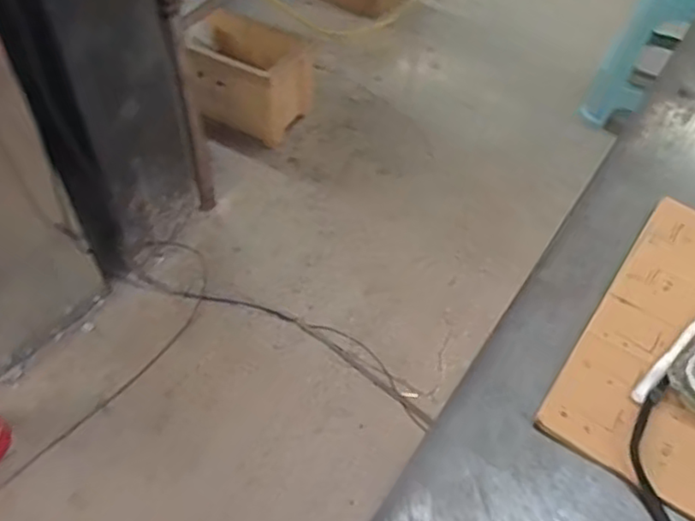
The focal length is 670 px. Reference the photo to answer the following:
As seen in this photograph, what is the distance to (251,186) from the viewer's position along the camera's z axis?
1.944m

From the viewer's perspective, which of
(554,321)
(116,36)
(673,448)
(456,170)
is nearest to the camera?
(673,448)

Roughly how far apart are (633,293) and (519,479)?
0.752 feet

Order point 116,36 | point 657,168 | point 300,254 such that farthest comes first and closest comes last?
point 300,254 → point 116,36 → point 657,168

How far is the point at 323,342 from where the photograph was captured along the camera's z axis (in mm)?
1675

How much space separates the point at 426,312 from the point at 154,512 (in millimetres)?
785

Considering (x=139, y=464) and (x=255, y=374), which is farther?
(x=255, y=374)

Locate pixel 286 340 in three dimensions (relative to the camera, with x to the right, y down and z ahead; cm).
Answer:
(-15.6, 20.0, 167.8)

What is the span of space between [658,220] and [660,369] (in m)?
0.199

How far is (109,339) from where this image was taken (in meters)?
1.633

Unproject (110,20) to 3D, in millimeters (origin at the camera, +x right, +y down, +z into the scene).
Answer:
(-478, -483, 1320)

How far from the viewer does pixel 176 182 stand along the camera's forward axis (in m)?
1.746

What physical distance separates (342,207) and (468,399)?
4.561ft

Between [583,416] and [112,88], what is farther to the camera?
[112,88]

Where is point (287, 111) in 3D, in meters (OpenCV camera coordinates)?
(-0.198, -0.479, 2.144)

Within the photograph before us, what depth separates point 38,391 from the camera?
153.3cm

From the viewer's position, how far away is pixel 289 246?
192.2 cm

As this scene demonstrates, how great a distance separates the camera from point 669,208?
2.446 feet

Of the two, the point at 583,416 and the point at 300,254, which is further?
the point at 300,254

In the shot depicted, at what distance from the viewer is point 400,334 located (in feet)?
5.528

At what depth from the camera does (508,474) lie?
0.549 meters

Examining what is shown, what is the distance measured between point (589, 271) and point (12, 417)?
132.3cm

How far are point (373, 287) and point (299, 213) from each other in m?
0.334
